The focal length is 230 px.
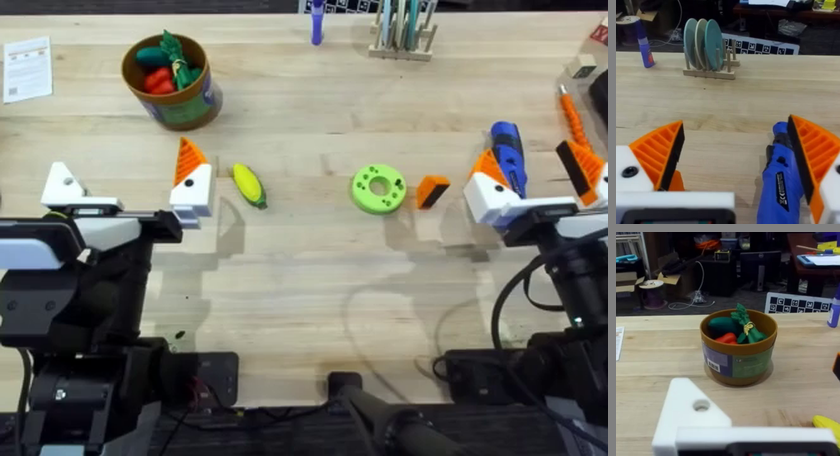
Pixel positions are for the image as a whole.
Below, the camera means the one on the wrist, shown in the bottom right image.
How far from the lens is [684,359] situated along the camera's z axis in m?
0.496

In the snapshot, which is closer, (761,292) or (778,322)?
(778,322)

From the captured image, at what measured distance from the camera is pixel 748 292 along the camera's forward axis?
331.4cm

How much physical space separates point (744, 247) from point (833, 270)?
248.4cm

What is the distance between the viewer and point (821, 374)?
1.454 ft

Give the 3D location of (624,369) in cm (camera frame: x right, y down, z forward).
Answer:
(-21.6, 5.3, 47.6)

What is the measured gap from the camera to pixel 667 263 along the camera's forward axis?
3.201m

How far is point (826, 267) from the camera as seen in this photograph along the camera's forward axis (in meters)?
1.402

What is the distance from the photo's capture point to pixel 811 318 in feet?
2.123

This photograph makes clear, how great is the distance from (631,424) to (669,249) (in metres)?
3.767

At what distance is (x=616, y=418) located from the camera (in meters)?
0.362

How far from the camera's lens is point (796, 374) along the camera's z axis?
44.3 cm

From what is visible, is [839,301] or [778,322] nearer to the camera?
[839,301]

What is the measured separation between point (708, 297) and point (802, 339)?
108.00 inches

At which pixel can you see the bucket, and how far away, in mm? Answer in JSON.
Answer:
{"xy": [739, 353], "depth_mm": 375}

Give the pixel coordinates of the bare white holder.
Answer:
[692,412]

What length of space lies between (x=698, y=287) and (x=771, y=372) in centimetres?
296.8

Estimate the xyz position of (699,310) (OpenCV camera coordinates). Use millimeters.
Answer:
(-355, -426, 2857)
